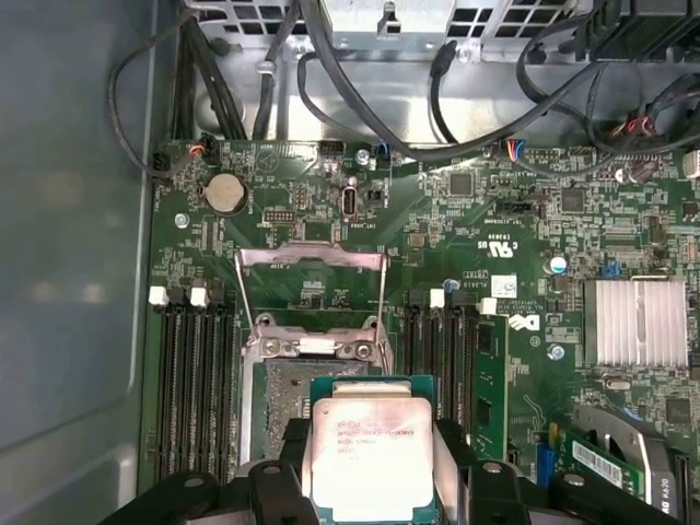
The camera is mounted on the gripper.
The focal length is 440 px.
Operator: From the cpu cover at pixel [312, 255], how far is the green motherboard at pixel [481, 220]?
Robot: Approximately 8.9 centimeters.
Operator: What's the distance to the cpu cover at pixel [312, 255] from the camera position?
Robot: It's roughly 22.0 centimeters from the lens.
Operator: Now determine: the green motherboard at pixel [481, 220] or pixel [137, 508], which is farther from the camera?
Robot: The green motherboard at pixel [481, 220] lies farther out.
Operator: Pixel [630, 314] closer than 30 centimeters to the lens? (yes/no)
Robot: Yes.
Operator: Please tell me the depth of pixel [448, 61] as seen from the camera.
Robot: About 23.5 centimeters.
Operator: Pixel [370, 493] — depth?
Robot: Somewhere near 15.3 centimeters.
